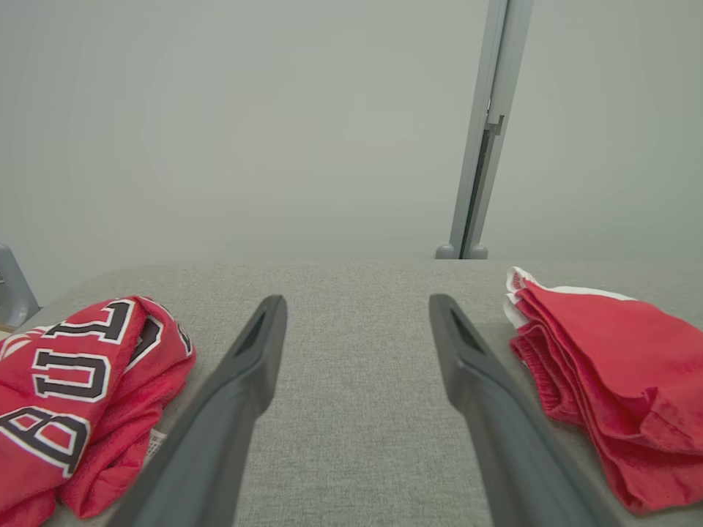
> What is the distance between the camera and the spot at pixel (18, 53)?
0.606 metres from the camera.
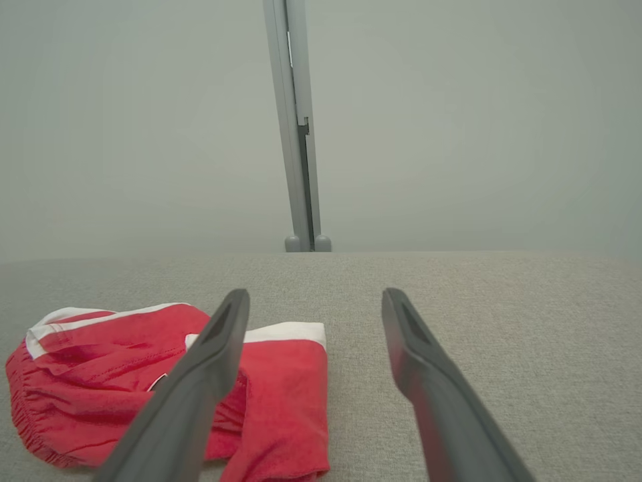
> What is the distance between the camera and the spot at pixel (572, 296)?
0.341 metres from the camera.
